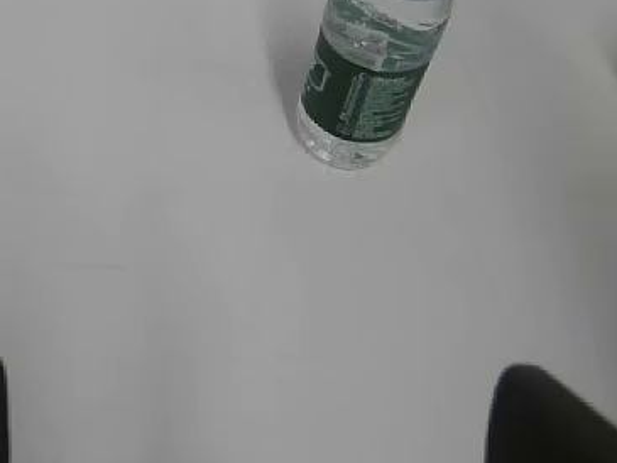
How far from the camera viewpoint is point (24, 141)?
0.443m

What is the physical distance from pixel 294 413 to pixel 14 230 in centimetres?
16.6

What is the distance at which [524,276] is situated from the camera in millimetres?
452

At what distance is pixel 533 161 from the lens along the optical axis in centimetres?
50.5

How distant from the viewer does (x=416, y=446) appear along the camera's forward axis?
38.2 centimetres

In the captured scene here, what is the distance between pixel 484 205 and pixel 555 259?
47 mm

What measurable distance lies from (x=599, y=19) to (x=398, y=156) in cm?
22.0

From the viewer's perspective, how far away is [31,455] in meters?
0.346

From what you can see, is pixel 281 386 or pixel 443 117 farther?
pixel 443 117

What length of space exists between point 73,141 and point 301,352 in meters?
0.173

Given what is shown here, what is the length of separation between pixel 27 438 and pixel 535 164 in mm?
322

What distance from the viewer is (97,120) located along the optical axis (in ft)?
1.511

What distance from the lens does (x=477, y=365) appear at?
1.357 feet

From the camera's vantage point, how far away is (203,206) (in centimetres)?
43.9

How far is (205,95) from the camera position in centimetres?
48.9

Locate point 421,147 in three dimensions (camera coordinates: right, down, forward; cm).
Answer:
(6.7, -5.0, 49.5)

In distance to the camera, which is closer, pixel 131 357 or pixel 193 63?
pixel 131 357

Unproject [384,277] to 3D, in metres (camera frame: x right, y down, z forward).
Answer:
(0.039, 0.024, 0.434)

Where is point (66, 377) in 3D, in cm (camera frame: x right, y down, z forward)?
(-10.8, 6.5, 36.8)

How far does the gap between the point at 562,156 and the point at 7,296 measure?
0.329m
